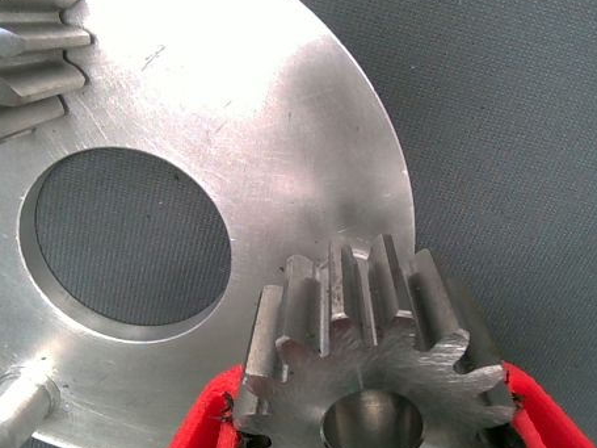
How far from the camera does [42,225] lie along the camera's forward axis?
0.13m

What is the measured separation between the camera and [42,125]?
0.11 meters

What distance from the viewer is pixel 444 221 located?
0.12 meters

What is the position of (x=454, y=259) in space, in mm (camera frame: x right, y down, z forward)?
(39, 9, 125)

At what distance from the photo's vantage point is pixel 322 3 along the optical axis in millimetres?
106

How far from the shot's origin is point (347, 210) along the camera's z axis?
0.375ft

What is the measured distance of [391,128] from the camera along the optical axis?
10.7 cm

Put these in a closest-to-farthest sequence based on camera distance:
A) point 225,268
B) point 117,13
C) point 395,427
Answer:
point 395,427
point 117,13
point 225,268

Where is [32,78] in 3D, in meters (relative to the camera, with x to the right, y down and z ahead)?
(-0.045, -0.025, 0.089)

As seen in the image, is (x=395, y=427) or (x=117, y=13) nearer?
(x=395, y=427)

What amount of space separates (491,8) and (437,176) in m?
0.04

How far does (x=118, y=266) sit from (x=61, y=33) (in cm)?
5.7

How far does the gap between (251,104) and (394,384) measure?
64 millimetres

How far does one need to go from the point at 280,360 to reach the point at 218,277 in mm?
57

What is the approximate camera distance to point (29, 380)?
13.1cm

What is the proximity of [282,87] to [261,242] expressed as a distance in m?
0.04

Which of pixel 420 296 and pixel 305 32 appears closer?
pixel 420 296

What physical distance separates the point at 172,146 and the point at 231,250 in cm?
2.7

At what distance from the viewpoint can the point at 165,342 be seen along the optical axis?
0.13 m

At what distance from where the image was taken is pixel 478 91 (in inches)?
4.36

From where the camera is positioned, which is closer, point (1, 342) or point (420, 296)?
point (420, 296)

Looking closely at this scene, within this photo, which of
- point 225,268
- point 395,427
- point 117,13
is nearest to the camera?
point 395,427

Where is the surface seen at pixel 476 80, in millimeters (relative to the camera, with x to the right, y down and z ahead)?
(39, -31, 110)
